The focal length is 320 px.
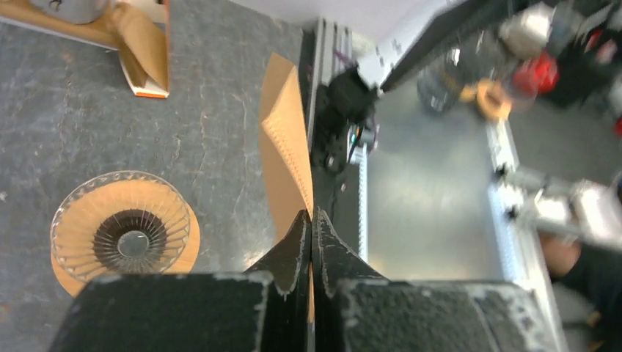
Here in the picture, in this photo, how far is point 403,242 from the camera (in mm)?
591

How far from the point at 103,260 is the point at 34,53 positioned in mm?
395

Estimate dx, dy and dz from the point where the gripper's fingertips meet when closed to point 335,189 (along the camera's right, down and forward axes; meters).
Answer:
(0.037, 0.005, 0.428)

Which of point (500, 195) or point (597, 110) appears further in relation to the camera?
point (597, 110)

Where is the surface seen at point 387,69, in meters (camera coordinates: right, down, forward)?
(0.109, -0.163, 0.480)

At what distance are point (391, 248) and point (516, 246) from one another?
34.2 cm

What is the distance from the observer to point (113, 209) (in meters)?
0.30

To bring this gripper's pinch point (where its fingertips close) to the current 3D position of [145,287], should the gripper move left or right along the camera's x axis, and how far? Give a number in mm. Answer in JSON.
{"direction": "left", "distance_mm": 16}

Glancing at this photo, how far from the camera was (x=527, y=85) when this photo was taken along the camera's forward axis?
2.17m

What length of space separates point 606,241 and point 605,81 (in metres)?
2.74

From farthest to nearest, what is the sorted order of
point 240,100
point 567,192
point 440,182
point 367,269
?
point 567,192 > point 440,182 > point 240,100 > point 367,269

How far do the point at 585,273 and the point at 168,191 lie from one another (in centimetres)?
105.8

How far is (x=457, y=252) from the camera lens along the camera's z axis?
631mm

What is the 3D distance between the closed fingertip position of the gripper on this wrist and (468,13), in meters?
0.14

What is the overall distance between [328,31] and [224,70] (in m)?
0.30

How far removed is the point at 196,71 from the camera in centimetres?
56.6

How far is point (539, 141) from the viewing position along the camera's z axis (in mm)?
2547

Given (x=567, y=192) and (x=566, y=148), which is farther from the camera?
(x=566, y=148)

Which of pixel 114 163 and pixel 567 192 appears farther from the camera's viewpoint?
pixel 567 192

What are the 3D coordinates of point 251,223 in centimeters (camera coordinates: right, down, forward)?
(-10.1, 7.3, 49.4)

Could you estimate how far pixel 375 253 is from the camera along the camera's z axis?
556mm

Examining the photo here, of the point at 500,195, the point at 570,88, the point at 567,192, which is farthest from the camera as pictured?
the point at 570,88

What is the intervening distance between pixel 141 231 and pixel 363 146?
0.45 metres

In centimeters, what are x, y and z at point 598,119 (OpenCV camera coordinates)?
(283.7, -57.2, 315.4)

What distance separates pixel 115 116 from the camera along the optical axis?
0.48 m

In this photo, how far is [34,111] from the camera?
43.6 cm

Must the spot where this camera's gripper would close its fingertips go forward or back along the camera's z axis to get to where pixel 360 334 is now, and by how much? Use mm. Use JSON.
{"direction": "back", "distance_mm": 118}
